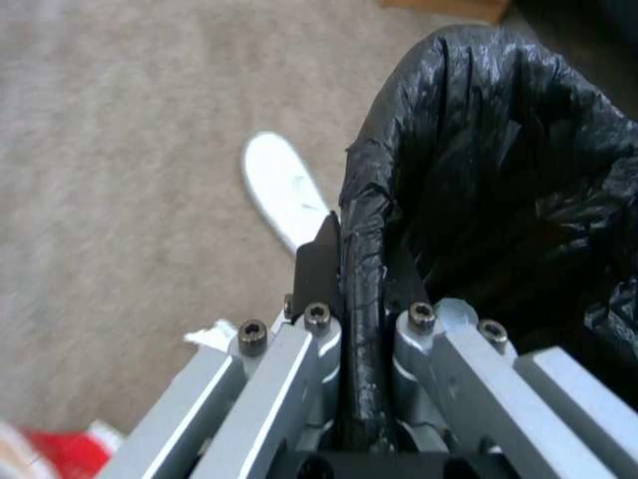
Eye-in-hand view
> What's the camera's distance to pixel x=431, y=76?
127 mm
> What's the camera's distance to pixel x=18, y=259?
431 mm
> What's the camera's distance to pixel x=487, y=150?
149 mm
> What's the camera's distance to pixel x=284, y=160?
561 mm
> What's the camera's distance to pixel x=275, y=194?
533 mm
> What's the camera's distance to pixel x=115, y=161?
524 mm
